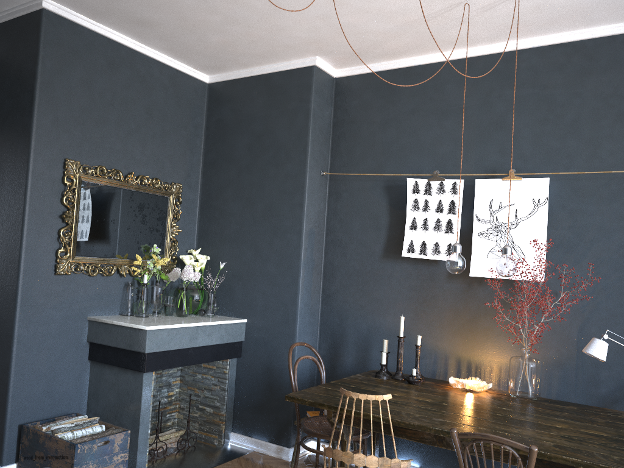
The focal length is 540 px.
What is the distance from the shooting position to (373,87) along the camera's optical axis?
13.7 feet

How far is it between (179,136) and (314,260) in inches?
59.8

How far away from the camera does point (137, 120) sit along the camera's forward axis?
160 inches

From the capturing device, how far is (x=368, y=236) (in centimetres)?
409

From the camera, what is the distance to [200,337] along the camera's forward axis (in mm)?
3853

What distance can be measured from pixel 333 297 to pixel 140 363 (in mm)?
1508

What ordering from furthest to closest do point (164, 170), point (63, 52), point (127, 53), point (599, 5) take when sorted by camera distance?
point (164, 170) > point (127, 53) > point (63, 52) > point (599, 5)

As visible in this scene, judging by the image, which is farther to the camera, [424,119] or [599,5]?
[424,119]

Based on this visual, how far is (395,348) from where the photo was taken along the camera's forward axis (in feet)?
12.8

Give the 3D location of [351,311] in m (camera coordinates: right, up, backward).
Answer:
(0.30, -0.52, -4.12)

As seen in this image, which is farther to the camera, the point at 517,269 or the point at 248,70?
the point at 248,70

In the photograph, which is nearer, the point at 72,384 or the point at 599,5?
the point at 599,5

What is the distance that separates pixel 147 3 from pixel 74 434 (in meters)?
2.68

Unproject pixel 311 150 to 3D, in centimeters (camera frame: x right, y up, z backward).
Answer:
(0, 70, -410)

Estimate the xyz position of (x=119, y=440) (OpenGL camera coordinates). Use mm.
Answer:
(-1178, -1215, -3312)

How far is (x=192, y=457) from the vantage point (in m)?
3.87

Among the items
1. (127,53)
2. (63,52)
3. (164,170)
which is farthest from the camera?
(164,170)

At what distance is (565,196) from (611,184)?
26 centimetres

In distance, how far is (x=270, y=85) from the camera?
4323mm

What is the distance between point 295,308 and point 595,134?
2.31 meters

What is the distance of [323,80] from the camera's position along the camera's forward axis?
4218 mm

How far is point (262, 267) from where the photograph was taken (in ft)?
13.9

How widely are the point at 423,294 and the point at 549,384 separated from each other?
3.21 ft
